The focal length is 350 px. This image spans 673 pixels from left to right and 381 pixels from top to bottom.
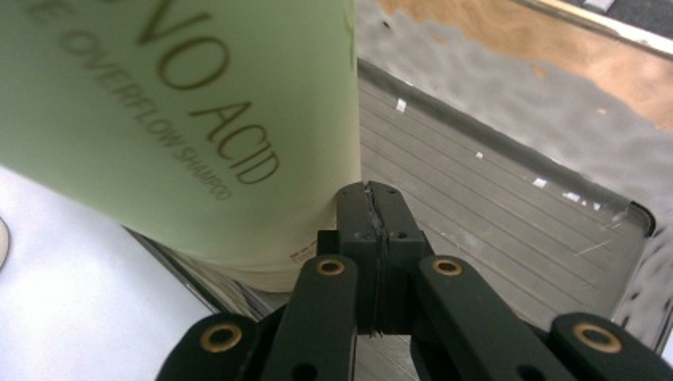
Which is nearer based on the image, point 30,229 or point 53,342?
point 53,342

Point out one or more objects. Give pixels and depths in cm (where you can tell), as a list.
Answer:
- ribbed floor (494,208): 17.4 cm
- green bottle (175,119)

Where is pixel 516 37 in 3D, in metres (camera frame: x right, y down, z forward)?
(0.075, -0.063, 0.141)

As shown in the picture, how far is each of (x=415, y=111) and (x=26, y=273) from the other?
0.23 meters

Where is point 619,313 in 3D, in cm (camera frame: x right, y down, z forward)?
(12.4, 5.4, 14.9)

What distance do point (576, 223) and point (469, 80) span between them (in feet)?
0.29

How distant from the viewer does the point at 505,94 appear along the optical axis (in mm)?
169

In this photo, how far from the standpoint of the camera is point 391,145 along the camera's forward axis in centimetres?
19.4

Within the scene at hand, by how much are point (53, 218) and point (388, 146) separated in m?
0.20

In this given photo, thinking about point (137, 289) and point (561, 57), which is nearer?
point (561, 57)

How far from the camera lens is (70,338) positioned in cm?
16.8

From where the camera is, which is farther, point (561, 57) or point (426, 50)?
point (426, 50)

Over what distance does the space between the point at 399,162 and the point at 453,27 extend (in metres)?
0.07

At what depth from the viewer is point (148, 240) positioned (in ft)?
0.60

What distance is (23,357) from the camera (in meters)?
0.17

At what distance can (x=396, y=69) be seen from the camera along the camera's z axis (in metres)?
0.21

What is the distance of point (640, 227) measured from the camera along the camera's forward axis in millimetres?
163

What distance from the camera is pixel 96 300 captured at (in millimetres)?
174
